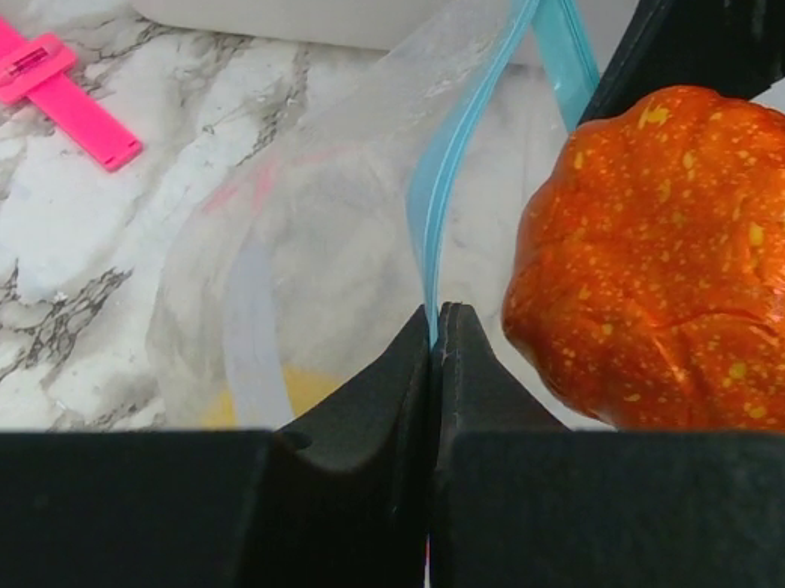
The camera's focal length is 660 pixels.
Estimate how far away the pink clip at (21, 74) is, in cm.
40.2
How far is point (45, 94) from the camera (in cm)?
38.8
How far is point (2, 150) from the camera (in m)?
0.376
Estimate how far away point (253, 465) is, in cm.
3.3
